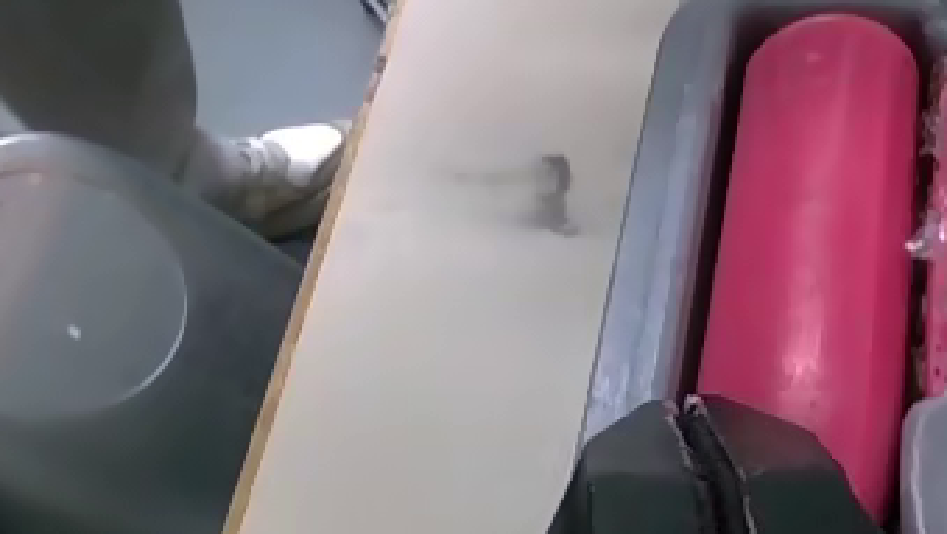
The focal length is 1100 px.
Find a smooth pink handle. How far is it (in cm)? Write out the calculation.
Position in the image: (805, 331)
Endpoints: (720, 249), (908, 270)
Span in pixels = √((908 − 720)² + (270 − 249)²) = 189 px
True span ≈ 2.0 cm
Depth = focal length × true span ÷ span in pixels = 1100 × 2.0 ÷ 189 = 11.6 cm
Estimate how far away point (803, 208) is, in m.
0.117
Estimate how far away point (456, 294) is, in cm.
14.0
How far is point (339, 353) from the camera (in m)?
0.139
